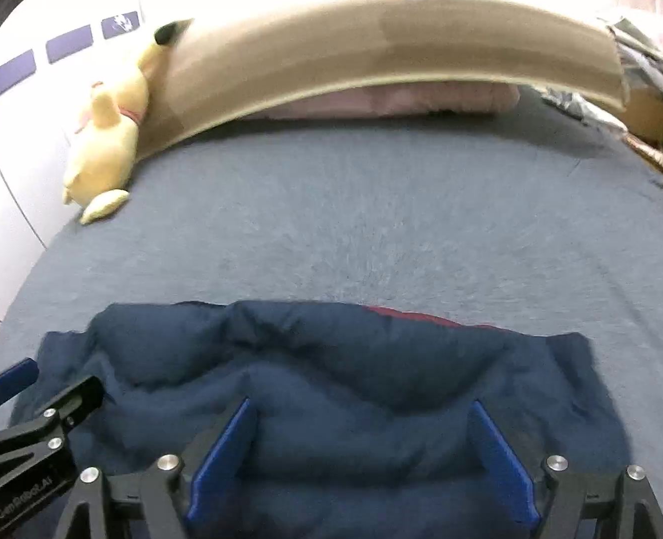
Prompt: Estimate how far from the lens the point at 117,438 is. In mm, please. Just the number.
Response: 106

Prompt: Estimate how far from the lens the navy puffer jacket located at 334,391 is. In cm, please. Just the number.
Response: 12.4

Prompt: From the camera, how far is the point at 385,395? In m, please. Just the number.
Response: 0.120

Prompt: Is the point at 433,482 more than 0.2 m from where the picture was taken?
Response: No

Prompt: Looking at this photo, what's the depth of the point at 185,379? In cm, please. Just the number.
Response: 13.0

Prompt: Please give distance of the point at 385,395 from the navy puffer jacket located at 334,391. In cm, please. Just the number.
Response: 2.2

